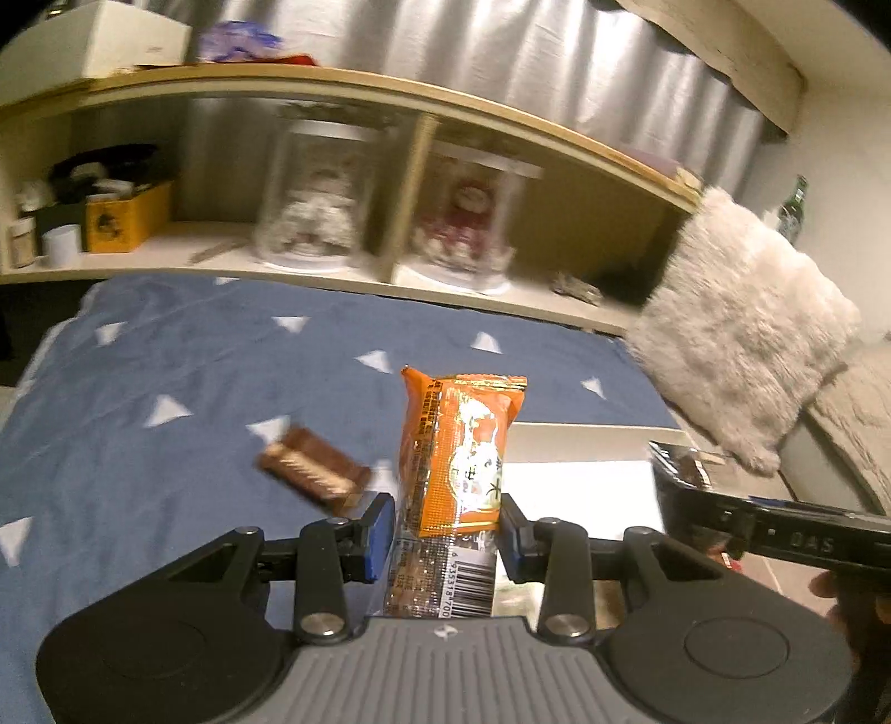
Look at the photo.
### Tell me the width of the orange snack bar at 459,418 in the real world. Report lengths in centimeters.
Around 3.7 centimetres across.

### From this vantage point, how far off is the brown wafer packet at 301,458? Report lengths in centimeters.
31.8 centimetres from the camera.

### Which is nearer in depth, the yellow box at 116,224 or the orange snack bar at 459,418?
The orange snack bar.

